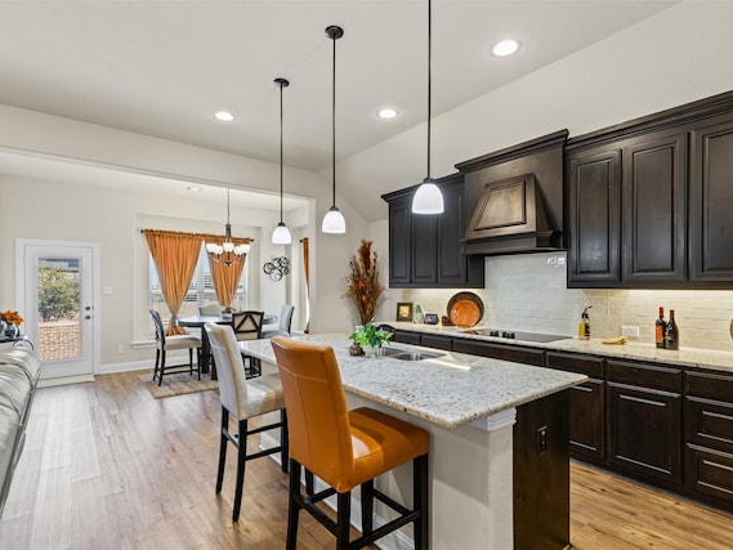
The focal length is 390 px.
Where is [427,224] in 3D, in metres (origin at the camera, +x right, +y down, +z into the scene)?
(0.72, -0.59, 4.59)

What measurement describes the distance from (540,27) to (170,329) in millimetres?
6873

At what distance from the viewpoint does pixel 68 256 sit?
5.96 metres

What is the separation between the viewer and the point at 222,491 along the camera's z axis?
267 centimetres

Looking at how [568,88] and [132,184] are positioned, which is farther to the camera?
[132,184]

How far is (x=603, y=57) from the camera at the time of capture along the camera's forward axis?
2661 mm

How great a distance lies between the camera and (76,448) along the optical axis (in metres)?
3.39

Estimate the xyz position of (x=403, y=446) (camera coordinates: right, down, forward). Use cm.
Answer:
(17, 77, 173)

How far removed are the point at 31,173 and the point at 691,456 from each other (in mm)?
7751

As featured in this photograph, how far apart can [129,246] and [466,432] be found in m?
6.57

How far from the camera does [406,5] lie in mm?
2280

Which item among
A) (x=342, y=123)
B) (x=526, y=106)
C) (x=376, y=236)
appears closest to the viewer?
(x=526, y=106)

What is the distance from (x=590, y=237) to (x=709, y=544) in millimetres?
2004

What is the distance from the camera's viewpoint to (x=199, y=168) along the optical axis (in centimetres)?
448

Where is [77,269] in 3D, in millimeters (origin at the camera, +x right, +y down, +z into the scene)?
(-4505, -79, 6045)

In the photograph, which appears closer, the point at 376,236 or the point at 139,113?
the point at 139,113

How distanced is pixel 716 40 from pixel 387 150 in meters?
2.84

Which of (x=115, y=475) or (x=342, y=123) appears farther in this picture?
(x=342, y=123)

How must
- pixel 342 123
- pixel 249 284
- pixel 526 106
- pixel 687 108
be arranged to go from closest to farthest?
1. pixel 687 108
2. pixel 526 106
3. pixel 342 123
4. pixel 249 284

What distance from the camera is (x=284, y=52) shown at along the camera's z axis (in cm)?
273

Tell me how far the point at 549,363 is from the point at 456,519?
5.69 feet

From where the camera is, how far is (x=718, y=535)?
214 centimetres

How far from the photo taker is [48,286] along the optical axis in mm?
5826
